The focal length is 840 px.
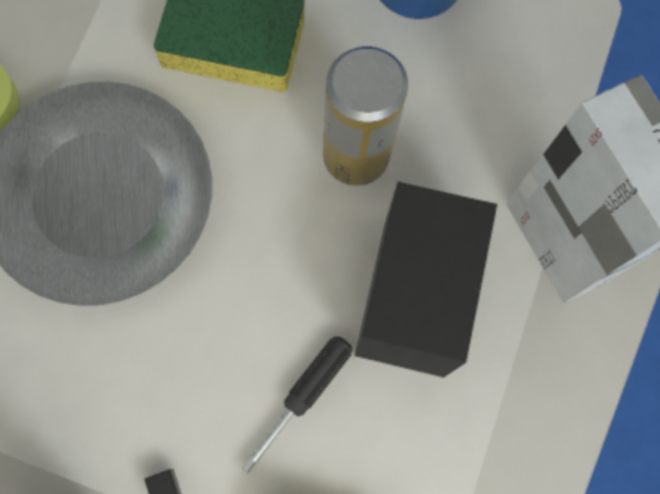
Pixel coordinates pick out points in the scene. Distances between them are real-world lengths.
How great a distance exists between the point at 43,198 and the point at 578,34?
45.3 centimetres

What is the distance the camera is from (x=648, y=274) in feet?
2.13

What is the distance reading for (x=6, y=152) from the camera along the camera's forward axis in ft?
2.13

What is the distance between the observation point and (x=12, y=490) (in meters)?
0.60

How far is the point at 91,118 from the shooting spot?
0.66 meters

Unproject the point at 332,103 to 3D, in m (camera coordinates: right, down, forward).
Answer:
(0.002, -0.092, 0.539)

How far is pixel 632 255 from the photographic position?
506 mm

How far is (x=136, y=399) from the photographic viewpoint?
61.5 cm

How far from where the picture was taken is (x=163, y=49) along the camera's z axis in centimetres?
65.2

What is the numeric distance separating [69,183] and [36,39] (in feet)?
0.44

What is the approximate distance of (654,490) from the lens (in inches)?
59.16

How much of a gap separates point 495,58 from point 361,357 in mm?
270

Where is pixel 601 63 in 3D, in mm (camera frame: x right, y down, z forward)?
(220, -149, 695)

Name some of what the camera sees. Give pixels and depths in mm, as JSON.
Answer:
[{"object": "box", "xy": [611, 191], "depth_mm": 494}, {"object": "screwdriver", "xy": [306, 390], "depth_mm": 602}]
